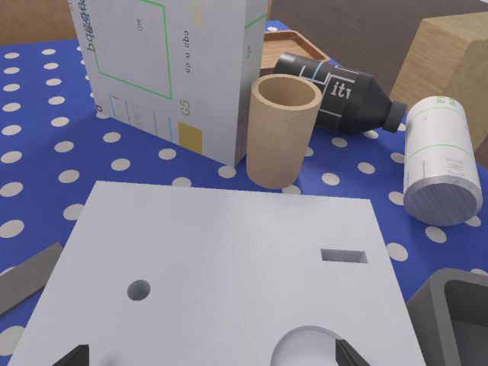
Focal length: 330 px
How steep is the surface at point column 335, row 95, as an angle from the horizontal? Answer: Roughly 56 deg.
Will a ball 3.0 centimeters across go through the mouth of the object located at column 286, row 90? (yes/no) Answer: Yes.
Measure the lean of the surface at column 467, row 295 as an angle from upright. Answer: Roughly 0 deg.
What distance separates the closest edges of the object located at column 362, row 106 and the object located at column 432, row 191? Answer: Roughly 0.7 centimeters.
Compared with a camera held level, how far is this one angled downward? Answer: Roughly 44 deg.
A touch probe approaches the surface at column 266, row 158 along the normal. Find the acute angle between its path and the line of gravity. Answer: Roughly 88 deg.
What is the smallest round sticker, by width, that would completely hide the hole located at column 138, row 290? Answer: Roughly 1.1 centimeters.
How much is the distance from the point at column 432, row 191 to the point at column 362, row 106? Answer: Roughly 10.4 centimeters.
